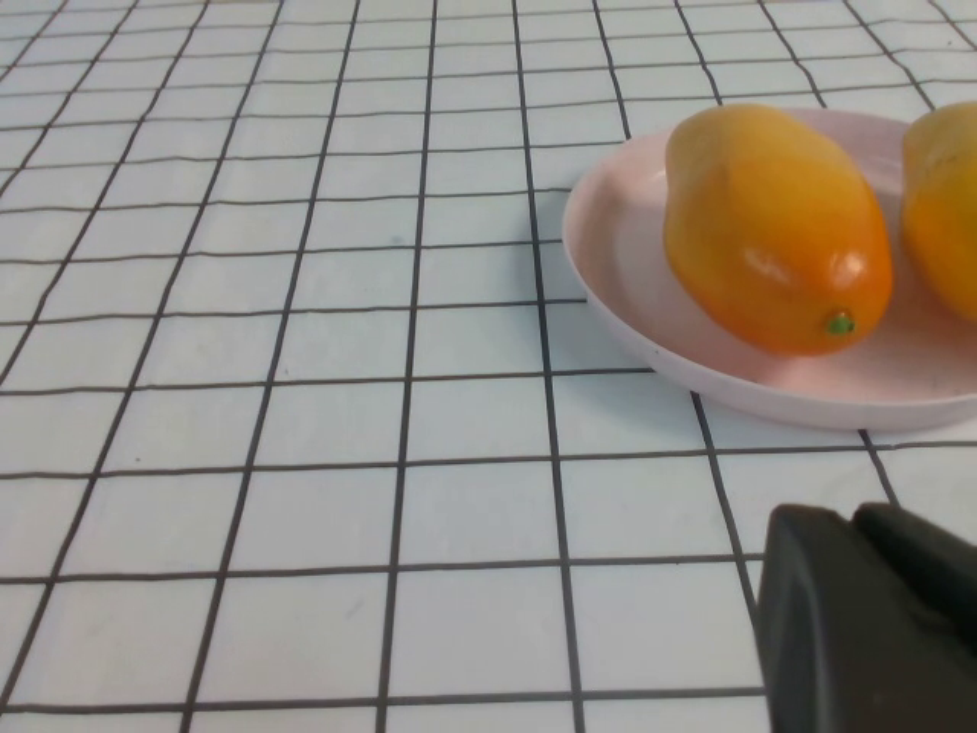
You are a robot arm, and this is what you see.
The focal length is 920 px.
Is the fruit located at (774, 235) neither right of the centre nor in the exact middle of the photo? No
What sign is the pink plate located at (907, 377)'s horizontal offset from centre if leftward counts as positive, positive or negative? Negative
Does the pink plate located at (907, 377) come after or before the image centre in a right-to-left scan? Before
